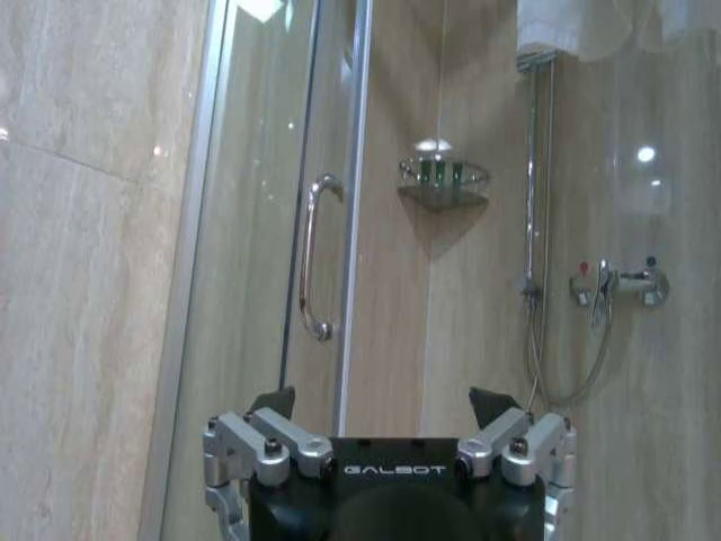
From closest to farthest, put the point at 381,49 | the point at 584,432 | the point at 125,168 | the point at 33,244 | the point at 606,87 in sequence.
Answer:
the point at 33,244, the point at 125,168, the point at 584,432, the point at 606,87, the point at 381,49

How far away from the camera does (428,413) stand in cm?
122.6

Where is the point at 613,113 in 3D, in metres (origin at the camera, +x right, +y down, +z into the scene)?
(0.678, -0.332, 0.968)

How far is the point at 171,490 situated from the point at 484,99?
1.229 metres

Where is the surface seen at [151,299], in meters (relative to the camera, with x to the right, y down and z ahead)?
(-0.405, 0.030, 0.708)

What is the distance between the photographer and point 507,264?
3.675 ft

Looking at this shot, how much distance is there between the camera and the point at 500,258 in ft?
3.732

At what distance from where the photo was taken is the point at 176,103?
74.9 centimetres

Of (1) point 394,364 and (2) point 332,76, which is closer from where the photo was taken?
(2) point 332,76

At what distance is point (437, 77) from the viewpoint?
1386 millimetres

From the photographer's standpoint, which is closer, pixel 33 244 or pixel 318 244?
pixel 318 244

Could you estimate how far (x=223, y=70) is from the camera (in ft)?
2.588

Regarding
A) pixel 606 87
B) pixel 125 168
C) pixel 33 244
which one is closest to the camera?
pixel 33 244

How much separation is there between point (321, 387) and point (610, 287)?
76.9 cm

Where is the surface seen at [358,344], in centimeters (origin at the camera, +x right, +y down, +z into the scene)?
(-0.5, 14.4, 106.8)

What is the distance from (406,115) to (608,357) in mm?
816

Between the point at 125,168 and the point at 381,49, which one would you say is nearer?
the point at 125,168

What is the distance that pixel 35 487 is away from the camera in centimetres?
58.9

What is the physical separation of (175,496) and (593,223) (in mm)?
1091

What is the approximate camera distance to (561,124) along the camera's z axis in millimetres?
1057

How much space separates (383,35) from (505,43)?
16.31 inches

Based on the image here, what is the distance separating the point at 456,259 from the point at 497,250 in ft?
0.473

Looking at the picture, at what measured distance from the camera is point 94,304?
2.121ft
